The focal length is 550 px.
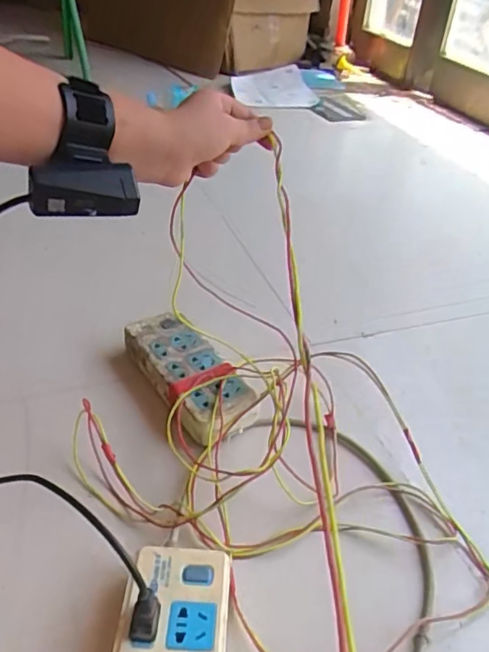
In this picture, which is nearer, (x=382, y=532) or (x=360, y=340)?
(x=382, y=532)

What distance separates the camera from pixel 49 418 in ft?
1.929

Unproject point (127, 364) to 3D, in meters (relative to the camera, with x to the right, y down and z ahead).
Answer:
(-0.136, 0.045, 0.645)

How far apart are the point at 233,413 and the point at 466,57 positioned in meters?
1.658

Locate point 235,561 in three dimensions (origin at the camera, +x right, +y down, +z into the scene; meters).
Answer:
(-0.007, 0.201, 0.468)

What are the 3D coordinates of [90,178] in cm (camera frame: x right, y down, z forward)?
(-10.5, -10.1, 38.2)

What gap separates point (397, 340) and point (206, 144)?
0.408 metres

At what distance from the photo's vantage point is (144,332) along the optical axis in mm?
640

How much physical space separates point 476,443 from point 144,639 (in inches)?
15.85

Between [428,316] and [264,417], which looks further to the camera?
[428,316]

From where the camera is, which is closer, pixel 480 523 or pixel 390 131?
pixel 480 523

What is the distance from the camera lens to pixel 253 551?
475mm

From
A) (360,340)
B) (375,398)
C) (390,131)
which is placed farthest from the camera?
(390,131)

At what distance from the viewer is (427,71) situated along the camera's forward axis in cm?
172.5

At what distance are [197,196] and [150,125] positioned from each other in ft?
1.205

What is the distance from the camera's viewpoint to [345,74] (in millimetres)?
1872

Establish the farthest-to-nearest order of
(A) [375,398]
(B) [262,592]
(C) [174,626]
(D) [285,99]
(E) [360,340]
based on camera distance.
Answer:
(D) [285,99], (E) [360,340], (A) [375,398], (B) [262,592], (C) [174,626]

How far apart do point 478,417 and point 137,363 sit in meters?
0.403

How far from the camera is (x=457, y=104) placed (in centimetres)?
159.8

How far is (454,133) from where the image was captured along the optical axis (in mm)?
1410

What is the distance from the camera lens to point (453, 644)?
1.393 feet

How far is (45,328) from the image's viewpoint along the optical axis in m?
0.717

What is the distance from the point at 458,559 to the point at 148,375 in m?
0.363
